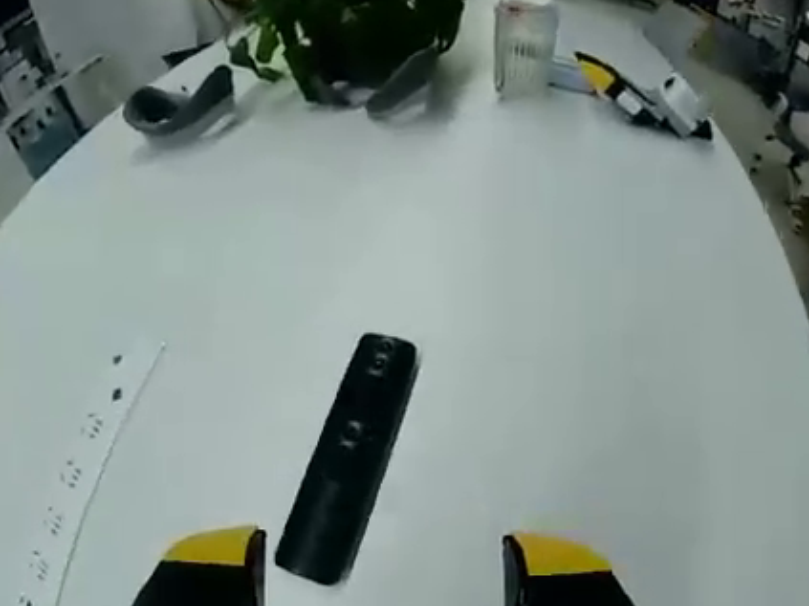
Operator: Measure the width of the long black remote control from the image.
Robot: 4.1 centimetres
